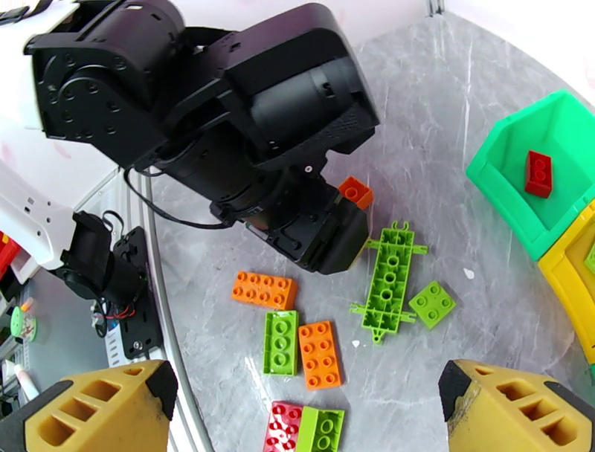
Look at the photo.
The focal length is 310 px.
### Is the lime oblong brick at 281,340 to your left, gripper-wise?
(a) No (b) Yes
(b) Yes

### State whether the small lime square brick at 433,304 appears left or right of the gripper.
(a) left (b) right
(b) right

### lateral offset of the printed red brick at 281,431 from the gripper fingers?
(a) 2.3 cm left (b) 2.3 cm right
(a) 2.3 cm left

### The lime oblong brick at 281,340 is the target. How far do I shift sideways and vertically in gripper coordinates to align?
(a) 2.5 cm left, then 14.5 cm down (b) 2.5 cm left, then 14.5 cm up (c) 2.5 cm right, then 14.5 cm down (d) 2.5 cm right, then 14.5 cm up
(a) 2.5 cm left, then 14.5 cm down

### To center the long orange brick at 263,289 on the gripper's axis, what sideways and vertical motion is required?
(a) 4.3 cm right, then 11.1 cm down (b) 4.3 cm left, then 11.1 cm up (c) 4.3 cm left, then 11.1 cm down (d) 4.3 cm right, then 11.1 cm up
(c) 4.3 cm left, then 11.1 cm down

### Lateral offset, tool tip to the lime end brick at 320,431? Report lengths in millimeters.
11 mm right

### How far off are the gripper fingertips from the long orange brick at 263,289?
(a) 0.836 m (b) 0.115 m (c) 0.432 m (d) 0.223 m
(d) 0.223 m

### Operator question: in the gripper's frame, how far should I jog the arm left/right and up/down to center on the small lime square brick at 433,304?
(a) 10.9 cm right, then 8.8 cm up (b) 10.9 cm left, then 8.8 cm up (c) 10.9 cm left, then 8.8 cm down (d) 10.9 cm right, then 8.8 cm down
(d) 10.9 cm right, then 8.8 cm down

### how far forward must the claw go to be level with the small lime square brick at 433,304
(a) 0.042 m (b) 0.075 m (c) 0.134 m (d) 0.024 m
(c) 0.134 m

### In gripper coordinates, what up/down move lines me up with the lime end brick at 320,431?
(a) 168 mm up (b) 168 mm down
(b) 168 mm down

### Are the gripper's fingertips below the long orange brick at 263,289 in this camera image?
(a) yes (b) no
(a) yes

